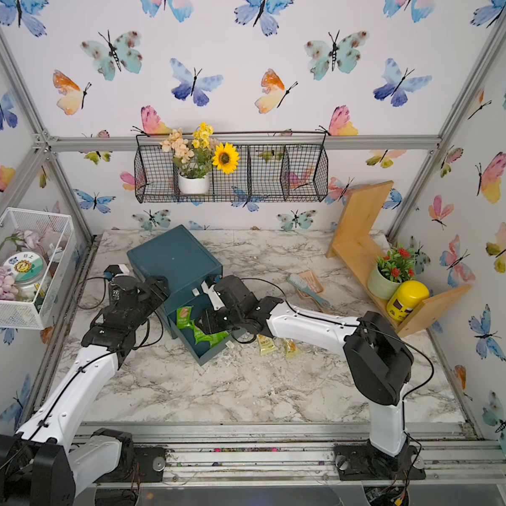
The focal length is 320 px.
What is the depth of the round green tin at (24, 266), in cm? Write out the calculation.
Physical size: about 8.5 cm
Opposite edges: (3, 266), (46, 266)
Size in the image = 46 - 3 = 43 px
Distance = focal length * physical size / size in the image = 320 * 8.5 / 43 = 63.3 cm
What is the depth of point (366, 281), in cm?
98.7
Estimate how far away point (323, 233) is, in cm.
123.1
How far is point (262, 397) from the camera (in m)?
0.854
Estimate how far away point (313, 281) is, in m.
1.092
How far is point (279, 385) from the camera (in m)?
0.878
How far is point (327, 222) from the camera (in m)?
1.210
